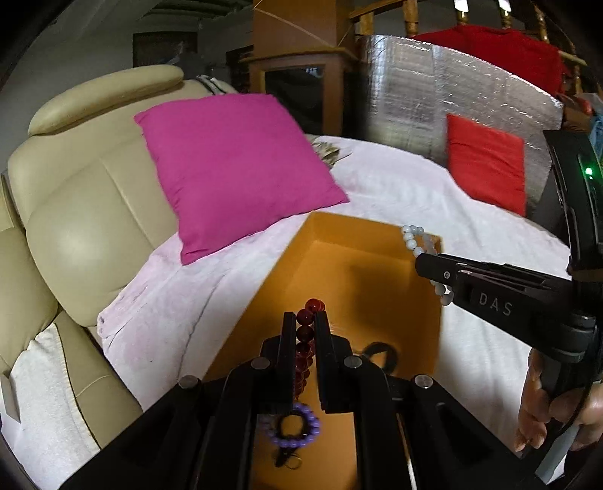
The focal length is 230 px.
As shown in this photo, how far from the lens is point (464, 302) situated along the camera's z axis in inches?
3.52

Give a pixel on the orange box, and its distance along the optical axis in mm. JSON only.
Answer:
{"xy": [339, 234], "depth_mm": 358}

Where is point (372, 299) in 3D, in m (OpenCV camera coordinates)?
(0.095, 0.055, 0.295)

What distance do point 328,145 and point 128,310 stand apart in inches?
23.54

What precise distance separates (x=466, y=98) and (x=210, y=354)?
1.218 metres

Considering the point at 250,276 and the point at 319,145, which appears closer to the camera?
the point at 250,276

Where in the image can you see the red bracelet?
[306,332]

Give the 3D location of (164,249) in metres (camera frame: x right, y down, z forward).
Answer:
(-0.260, -0.018, 0.388)

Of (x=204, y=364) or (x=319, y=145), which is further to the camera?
(x=319, y=145)

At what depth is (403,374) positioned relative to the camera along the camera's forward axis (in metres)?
0.214

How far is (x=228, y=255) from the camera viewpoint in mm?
385

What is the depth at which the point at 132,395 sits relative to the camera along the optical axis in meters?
0.232

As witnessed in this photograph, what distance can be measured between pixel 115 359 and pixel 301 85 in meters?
1.054

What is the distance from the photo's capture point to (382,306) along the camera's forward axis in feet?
0.936

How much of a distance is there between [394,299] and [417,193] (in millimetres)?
392

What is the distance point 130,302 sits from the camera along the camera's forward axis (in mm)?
314

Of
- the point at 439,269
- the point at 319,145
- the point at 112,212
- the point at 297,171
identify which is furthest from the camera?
the point at 319,145

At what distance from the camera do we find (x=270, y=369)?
0.074 m

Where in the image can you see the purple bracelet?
(298, 424)

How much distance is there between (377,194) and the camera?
1.910 feet
